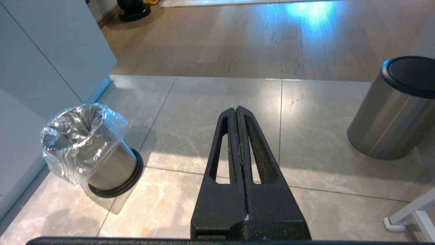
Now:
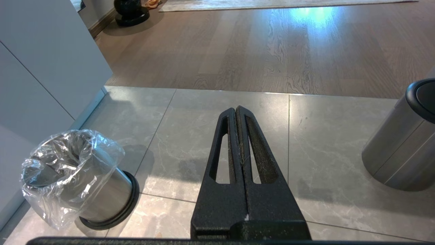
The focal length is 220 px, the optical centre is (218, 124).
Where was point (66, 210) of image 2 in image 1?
[81, 170]
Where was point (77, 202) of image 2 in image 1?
[91, 163]
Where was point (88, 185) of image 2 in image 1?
[99, 149]
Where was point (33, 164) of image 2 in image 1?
[50, 132]
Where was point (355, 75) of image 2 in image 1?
[344, 62]
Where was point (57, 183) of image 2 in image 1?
[73, 146]
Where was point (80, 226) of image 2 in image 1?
[89, 194]
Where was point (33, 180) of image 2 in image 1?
[52, 144]
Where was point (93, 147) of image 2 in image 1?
[103, 117]
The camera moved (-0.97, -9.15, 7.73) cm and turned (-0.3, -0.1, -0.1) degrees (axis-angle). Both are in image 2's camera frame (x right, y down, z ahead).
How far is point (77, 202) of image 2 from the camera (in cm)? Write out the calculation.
In image 1: (91, 163)
Lens distortion: small
Corrected for the turn = (91, 163) rotated by (0.3, 0.1, 0.1) degrees = (92, 162)
Parallax in y = 162 - 202 = -40 px
Pixels from centre = 162 - 124 = 38 px
Depth = (focal length · move down - pixels from centre · move ahead) / parallax = (220 · (-9.15) - 38 · 7.73) / (-40) = (-2013 - 293.74) / (-40) = -2306.74 / (-40) = 57.7 cm
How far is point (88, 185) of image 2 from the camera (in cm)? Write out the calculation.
In image 1: (99, 149)
Lens distortion: small
Corrected for the turn = (99, 149) rotated by (0.3, 0.1, 0.1) degrees = (100, 148)
Parallax in y = 148 - 185 = -37 px
Pixels from centre = 148 - 124 = 24 px
Depth = (focal length · move down - pixels from centre · move ahead) / parallax = (220 · (-9.15) - 24 · 7.73) / (-37) = (-2013 - 185.52) / (-37) = -2198.52 / (-37) = 59.4 cm
